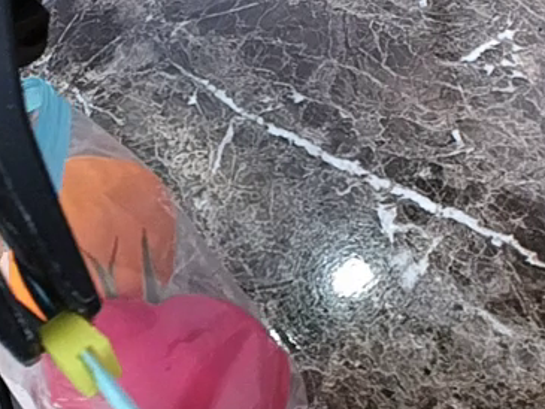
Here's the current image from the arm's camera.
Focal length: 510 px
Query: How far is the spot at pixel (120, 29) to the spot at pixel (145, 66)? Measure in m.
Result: 0.073 m.
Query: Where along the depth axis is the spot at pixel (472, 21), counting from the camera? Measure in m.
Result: 0.273 m.
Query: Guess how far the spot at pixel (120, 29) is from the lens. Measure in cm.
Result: 39.8 cm.
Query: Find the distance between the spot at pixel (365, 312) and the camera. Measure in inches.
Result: 8.3 in.
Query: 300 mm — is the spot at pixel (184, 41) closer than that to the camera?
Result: No.
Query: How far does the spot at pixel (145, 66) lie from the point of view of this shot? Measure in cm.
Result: 35.4 cm.
